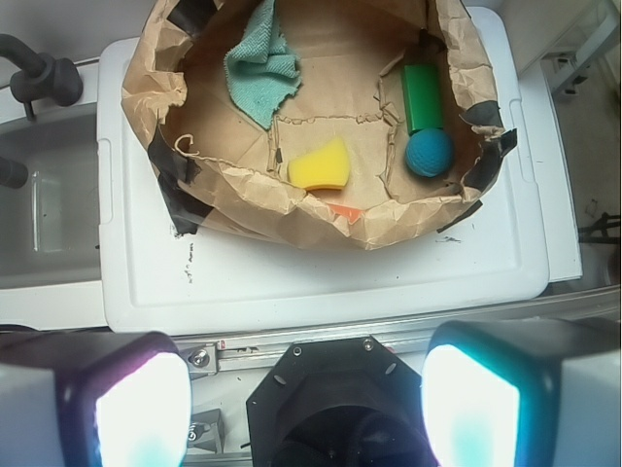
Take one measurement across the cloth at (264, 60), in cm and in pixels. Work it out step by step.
Real span: about 6.4 cm
Edges: (240, 42), (298, 86)
Span in the image = sqrt((298 - 240)^2 + (86 - 42)^2) = 73 px
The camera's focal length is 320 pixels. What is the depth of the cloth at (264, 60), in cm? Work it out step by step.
Depth = focal length * real span / span in the image = 320 * 6.4 / 73 = 28.1 cm
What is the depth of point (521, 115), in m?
0.299
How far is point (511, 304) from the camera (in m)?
0.293
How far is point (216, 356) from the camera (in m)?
0.295
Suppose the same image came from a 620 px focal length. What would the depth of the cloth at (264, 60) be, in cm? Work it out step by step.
Depth = focal length * real span / span in the image = 620 * 6.4 / 73 = 54.4 cm
